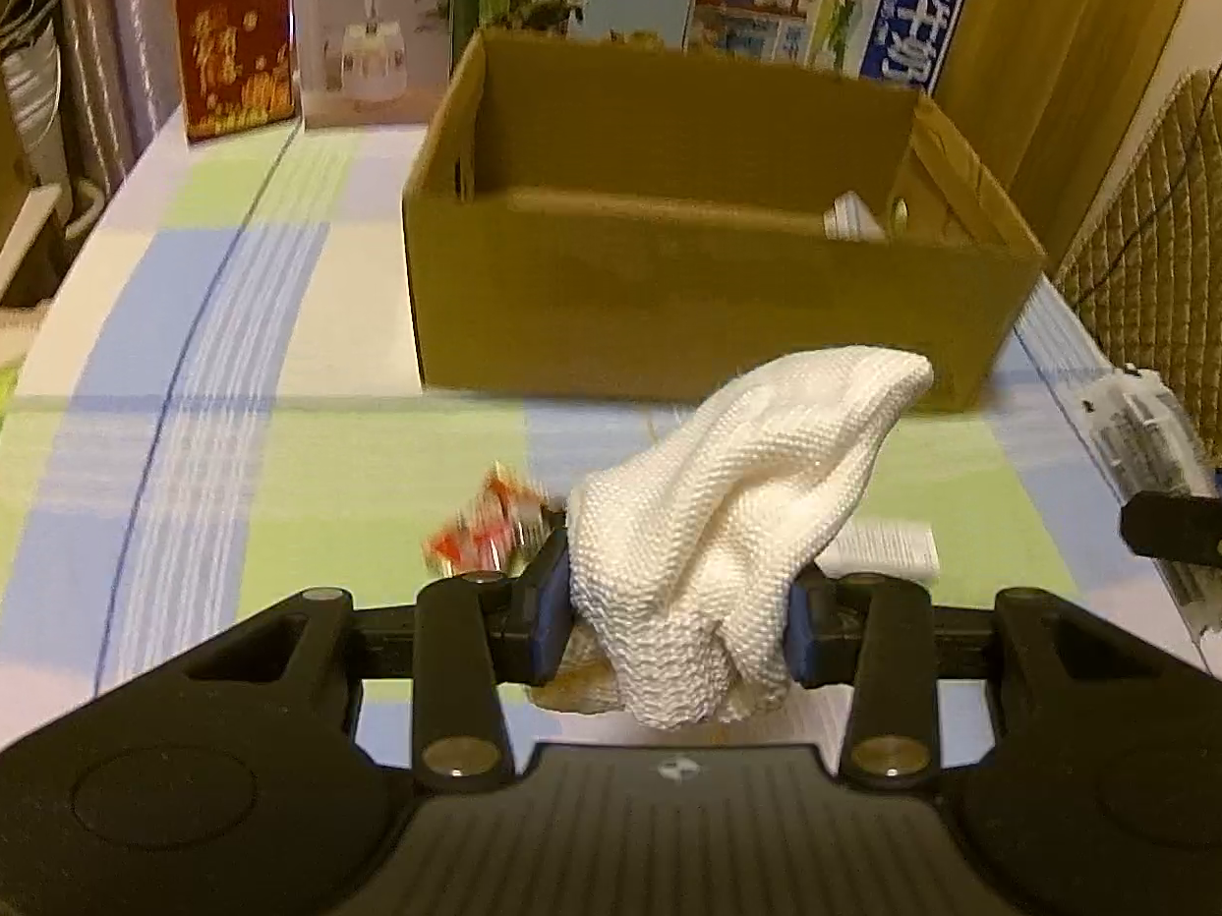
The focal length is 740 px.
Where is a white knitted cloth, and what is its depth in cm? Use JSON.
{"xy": [693, 536], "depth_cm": 11.9}
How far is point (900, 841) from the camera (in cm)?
4.9
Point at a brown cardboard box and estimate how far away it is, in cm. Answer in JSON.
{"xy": [546, 278], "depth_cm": 34.3}
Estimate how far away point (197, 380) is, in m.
0.366
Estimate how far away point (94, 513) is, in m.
0.291
